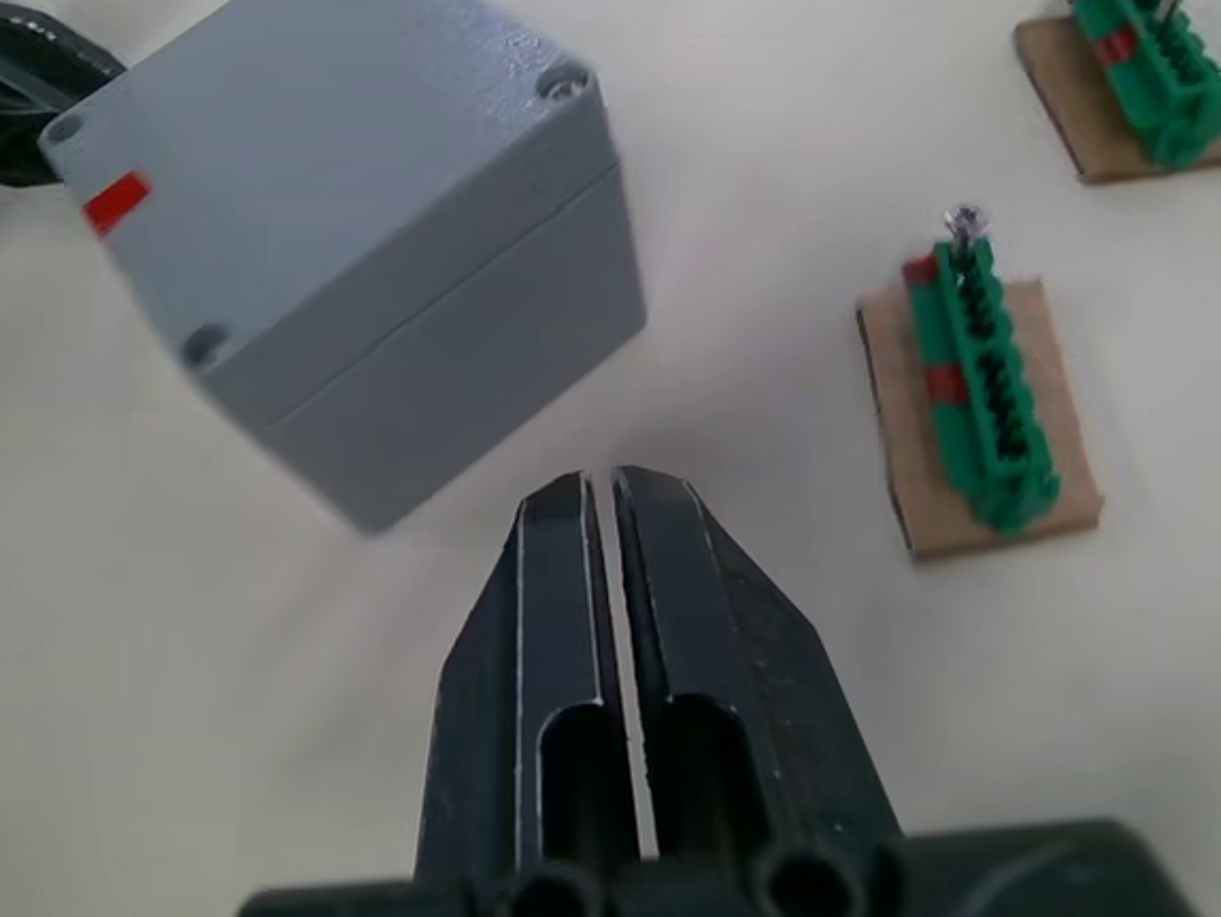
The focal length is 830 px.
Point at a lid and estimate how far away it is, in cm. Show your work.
Position in the image: (328, 128)
Opposite edges: (138, 292), (507, 15)
Size in pixels = √((507 - 138)² + (292 - 15)²) = 461 px
Physical size ≈ 6.7 cm
Distance = focal length × physical size / size in pixels = 830 × 6.7 / 461 = 12.1 cm
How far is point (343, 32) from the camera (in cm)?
12.9
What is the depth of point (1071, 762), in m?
0.115
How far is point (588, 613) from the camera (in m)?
0.072
